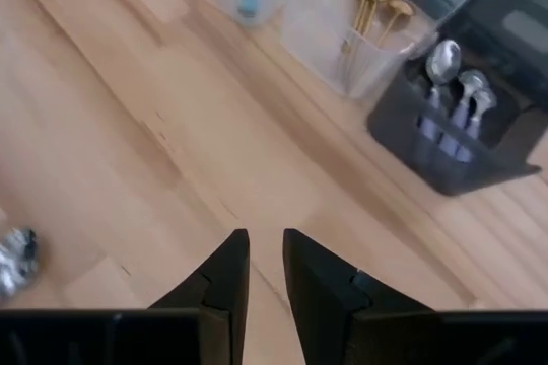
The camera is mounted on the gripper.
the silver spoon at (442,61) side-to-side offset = 218 mm to the right
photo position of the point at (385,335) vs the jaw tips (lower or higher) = lower
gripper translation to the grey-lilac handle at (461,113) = 232 mm to the right; 4 mm up; 267 mm forward
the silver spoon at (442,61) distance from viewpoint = 368 mm
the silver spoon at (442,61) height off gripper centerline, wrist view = 57 mm up
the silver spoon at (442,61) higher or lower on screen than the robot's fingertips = higher
